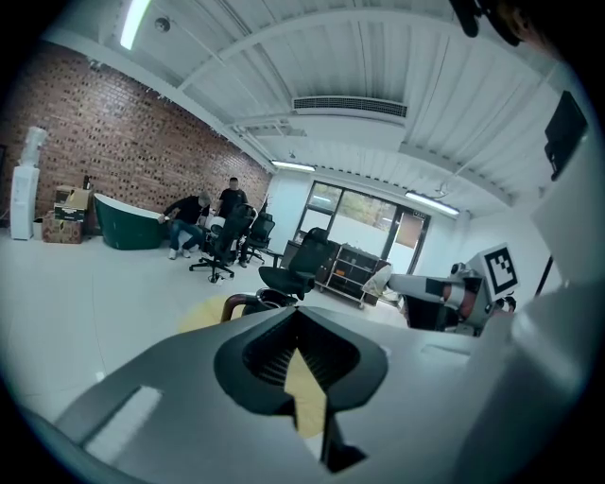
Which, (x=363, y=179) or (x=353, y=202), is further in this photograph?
(x=353, y=202)

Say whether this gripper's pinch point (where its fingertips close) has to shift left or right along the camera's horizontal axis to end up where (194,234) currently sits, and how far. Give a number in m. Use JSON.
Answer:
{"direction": "left", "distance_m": 1.848}

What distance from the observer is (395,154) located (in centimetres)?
204.1

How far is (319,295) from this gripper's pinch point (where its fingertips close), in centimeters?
289.8

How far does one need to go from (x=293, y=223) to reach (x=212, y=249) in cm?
293.9

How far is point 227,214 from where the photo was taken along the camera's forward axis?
9.172 feet

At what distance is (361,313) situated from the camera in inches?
97.89

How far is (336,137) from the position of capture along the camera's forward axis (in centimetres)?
197.3

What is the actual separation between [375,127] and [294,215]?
10.972ft

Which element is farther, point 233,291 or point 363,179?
point 363,179

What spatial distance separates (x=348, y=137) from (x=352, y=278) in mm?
2653

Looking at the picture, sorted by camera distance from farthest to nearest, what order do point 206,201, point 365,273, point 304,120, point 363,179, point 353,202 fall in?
point 353,202
point 363,179
point 365,273
point 206,201
point 304,120

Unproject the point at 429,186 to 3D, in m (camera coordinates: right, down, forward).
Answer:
(2.944, -1.246, 2.517)

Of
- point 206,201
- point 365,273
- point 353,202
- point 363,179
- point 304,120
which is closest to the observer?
point 304,120

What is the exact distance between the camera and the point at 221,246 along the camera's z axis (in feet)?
5.873

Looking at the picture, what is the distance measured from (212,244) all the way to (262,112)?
102.52 inches

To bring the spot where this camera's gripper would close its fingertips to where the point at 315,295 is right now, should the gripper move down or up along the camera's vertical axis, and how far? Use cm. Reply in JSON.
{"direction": "down", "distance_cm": 103.3}

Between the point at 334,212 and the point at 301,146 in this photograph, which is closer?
the point at 301,146

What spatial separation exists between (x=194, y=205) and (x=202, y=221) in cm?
34.1

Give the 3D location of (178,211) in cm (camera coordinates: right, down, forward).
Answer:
(-235.2, -56.2, 219.3)

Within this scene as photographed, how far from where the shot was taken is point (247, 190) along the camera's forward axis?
13.003ft

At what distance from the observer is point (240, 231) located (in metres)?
1.934

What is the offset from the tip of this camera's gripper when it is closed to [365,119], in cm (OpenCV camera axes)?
(79.6, -158.8, 128.3)

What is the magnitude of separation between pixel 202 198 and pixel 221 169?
1496 mm

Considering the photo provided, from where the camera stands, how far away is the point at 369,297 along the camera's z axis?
2664 mm

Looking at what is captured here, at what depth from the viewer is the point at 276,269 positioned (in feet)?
5.772

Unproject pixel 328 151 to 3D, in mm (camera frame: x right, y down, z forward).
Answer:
(631, -2103, 3018)
